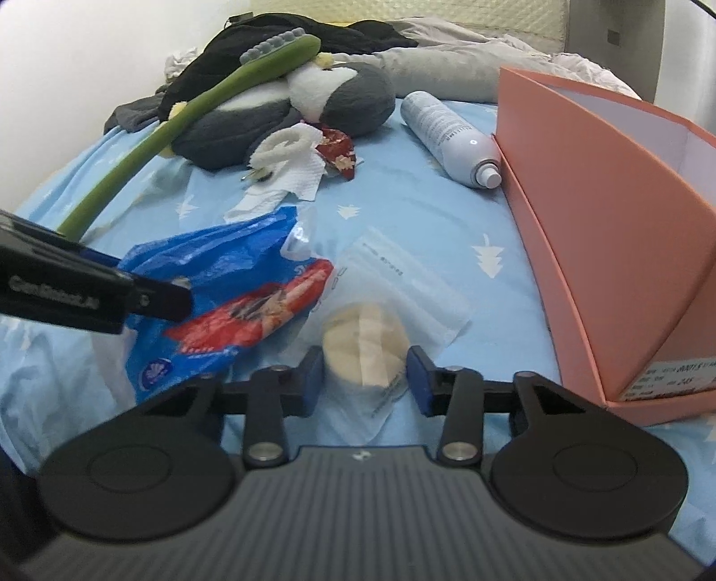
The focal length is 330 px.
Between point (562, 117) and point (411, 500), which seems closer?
point (411, 500)

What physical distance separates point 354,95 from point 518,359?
1.104 feet

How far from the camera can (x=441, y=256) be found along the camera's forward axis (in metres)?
0.232

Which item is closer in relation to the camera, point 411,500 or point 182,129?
point 411,500

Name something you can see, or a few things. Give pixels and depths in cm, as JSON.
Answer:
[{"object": "open orange box", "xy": [618, 224], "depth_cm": 10.7}, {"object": "cream sponge", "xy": [365, 338], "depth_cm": 13.8}]

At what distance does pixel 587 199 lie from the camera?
136mm

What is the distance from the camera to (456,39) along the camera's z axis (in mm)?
842

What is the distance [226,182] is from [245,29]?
0.465 meters

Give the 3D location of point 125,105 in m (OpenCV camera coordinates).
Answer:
(-0.778, -0.560, 0.762)

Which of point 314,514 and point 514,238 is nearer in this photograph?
point 314,514

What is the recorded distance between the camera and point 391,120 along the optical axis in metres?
0.463

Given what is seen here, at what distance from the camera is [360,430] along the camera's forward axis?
126mm

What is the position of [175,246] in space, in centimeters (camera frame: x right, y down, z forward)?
(-10.7, -1.7, 16.7)

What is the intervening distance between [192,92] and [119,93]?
3.991 ft

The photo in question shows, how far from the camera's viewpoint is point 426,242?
0.245 metres

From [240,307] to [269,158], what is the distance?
19.9cm

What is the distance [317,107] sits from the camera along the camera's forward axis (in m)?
0.353

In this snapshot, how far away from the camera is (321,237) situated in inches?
10.02
